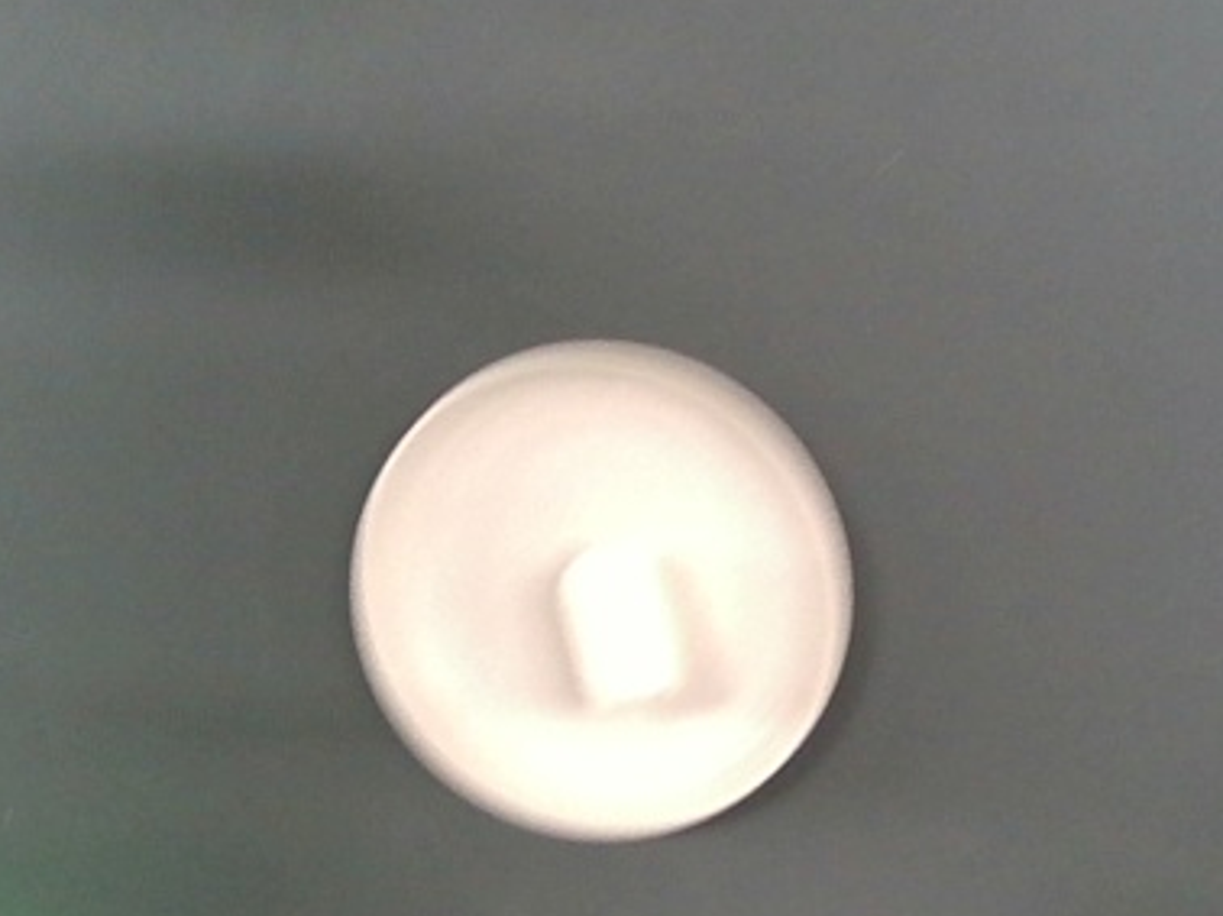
If a gripper is opened to exactly fit the bun and then used on the plate at (x=473, y=648), would the opening be too wide or too narrow?
too narrow
If the bun were laid flat and centered on top of the plate at (x=473, y=648), would it overhang the edges?
no
